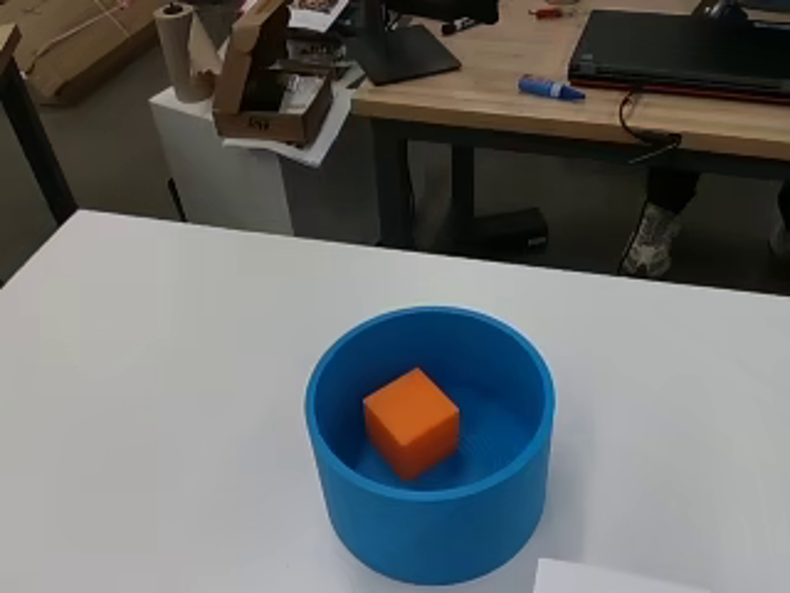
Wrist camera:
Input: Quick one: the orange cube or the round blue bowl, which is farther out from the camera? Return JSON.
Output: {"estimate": "orange cube"}
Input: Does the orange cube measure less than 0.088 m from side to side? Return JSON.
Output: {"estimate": true}
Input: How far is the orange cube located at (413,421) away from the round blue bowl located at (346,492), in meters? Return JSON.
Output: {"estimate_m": 0.094}
